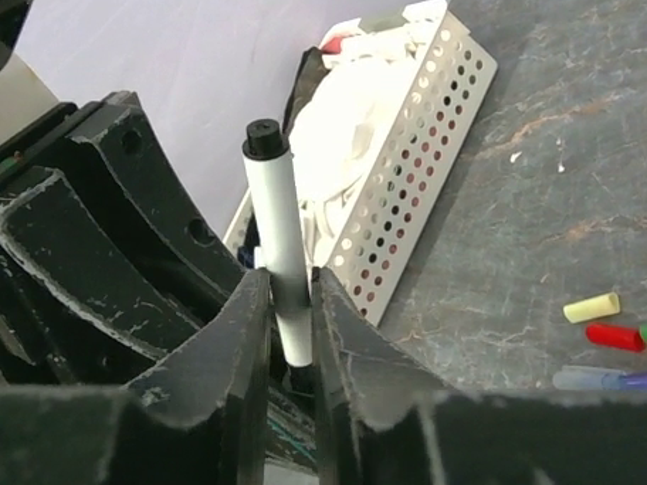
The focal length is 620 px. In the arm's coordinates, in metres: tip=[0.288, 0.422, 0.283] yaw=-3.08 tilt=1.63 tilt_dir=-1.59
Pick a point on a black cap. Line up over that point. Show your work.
Black cap: pixel (264, 145)
Going straight down, the gripper lands at: (291, 279)
Offset right in the picture: about 0.026 m (as if seen from straight overhead; perspective puts the point's pixel left of the landing spot)
Offset up in the picture: about 0.004 m
Picture right, in the arm's axes = (cos(yaw), sin(yaw)) = (cos(-3.08), sin(-3.08)) = (-0.998, -0.062)
Picture up, in the arm's axes = (-sin(yaw), cos(yaw)) = (0.062, -0.998)
Move = offset right * picture right + offset up * picture up = 0.026 * (-0.998, -0.062) + 0.004 * (0.062, -0.998) = (-0.026, -0.006) m
Target = tip + move = (0.288, 0.422) + (-0.026, -0.006) = (0.262, 0.416) m
Distance to move = sqrt((-0.026)^2 + (-0.006)^2) = 0.027 m
Lined up already (within 0.02 m)? 0.027 >= 0.02, so no
